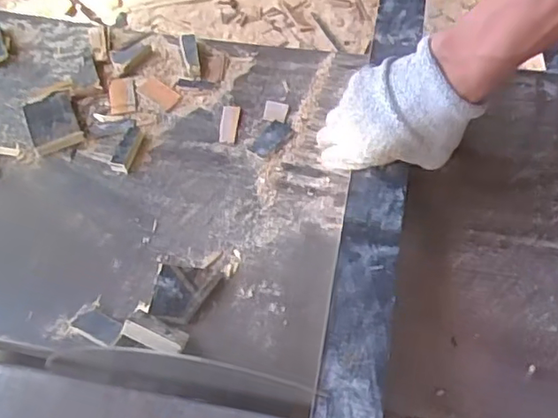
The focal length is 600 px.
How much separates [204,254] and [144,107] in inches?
7.35

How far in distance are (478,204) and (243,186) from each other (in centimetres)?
21.6

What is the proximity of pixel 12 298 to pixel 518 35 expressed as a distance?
1.457ft

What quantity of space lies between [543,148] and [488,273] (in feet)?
0.491

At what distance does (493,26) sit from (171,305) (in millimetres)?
319

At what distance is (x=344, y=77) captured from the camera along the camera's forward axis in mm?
633

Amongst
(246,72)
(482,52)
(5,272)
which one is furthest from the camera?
(246,72)

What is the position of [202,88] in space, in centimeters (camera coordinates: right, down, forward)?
(-8.1, -12.6, 62.7)

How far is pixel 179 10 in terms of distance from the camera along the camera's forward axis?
5.473 feet

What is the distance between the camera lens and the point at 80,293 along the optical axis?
1.661 ft

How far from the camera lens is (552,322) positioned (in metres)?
0.484

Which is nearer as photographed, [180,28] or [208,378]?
[208,378]

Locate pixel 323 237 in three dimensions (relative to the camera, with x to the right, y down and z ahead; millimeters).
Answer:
(39, 25, 531)

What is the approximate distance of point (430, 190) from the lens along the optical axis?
53.9cm

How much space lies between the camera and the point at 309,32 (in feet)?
5.494

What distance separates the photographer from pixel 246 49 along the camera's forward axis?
2.145 ft

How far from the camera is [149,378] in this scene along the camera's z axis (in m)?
0.467

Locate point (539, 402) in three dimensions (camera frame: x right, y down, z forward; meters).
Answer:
(0.197, 0.146, 0.451)

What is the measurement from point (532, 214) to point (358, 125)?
0.634ft

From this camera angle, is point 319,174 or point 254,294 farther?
point 319,174

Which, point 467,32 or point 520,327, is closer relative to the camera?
point 467,32

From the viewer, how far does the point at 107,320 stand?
480 millimetres

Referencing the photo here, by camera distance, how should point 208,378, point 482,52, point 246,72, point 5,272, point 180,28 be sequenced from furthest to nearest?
point 180,28, point 246,72, point 5,272, point 208,378, point 482,52
